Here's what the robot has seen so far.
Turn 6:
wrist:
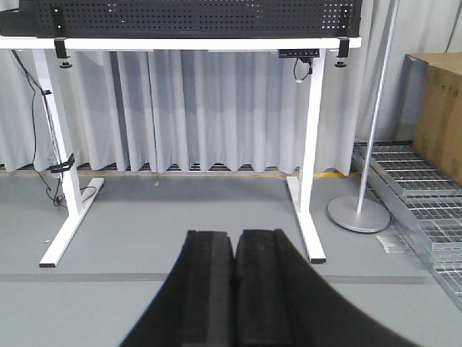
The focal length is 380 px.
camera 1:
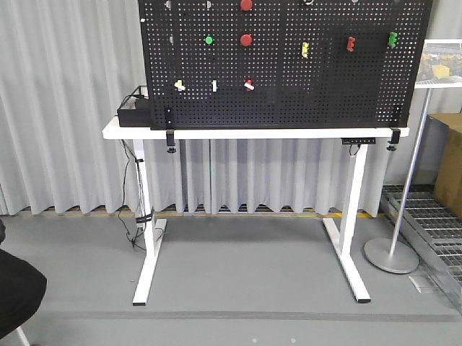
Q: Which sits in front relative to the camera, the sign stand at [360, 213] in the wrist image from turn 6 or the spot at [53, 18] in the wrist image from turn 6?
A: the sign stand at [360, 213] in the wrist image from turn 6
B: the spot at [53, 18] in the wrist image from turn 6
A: B
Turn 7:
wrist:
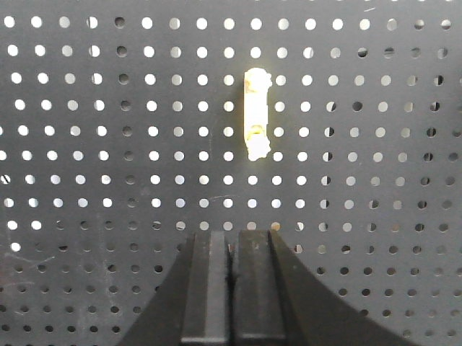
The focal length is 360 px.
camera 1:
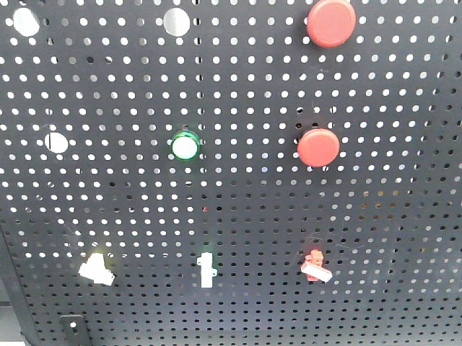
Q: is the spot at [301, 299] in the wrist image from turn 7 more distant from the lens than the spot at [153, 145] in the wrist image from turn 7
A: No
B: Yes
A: A
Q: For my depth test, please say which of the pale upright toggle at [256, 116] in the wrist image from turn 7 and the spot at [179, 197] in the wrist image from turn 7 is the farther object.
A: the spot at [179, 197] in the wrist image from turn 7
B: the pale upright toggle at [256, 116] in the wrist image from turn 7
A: A
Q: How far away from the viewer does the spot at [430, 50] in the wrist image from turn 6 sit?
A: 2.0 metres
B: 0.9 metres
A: A
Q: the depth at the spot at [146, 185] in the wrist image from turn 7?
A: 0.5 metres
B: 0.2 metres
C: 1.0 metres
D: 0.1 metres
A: B
